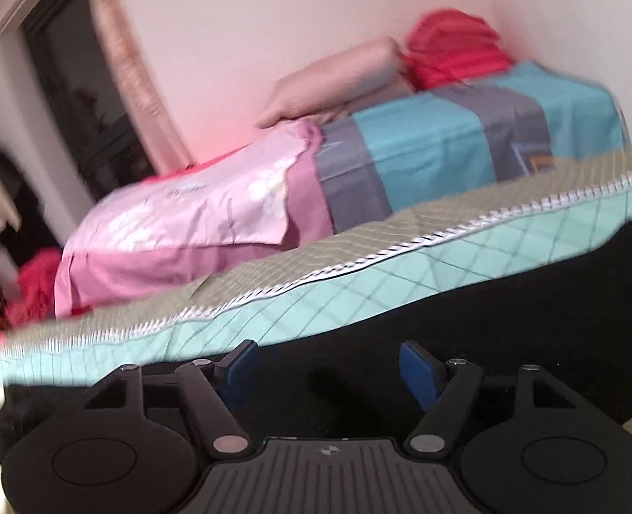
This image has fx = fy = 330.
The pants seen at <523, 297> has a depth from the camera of 15.8 centimeters.
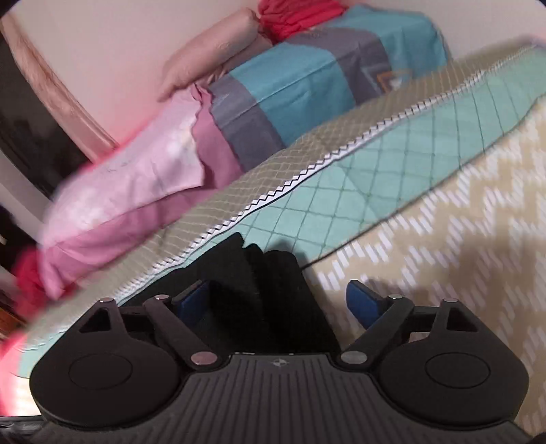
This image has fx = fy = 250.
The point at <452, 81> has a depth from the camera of 21.0 centimeters.
